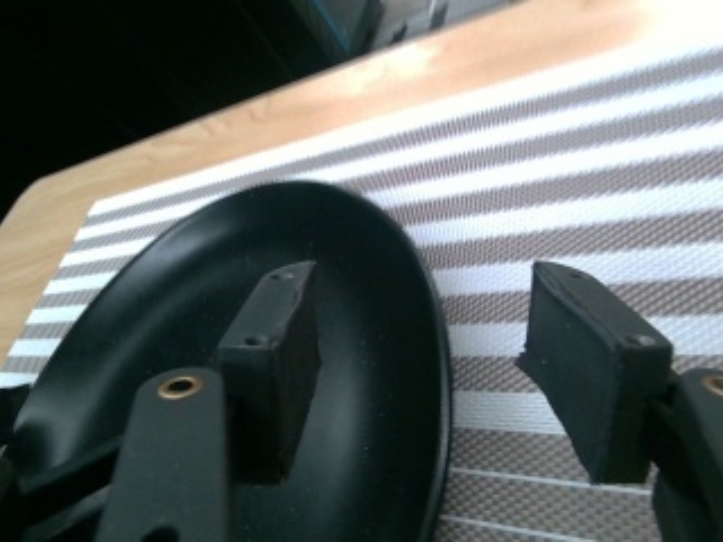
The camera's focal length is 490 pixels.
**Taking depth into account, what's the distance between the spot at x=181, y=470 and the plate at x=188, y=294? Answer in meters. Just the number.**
0.186

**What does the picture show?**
A dark gripper's two jaws are open above a black plate on a striped mat, which lies on a wooden table.

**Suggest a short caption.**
Gripper over a tabletop

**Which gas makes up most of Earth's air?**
Nitrogen

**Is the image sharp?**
No, it is somewhat soft and grainy, with the background out of focus.

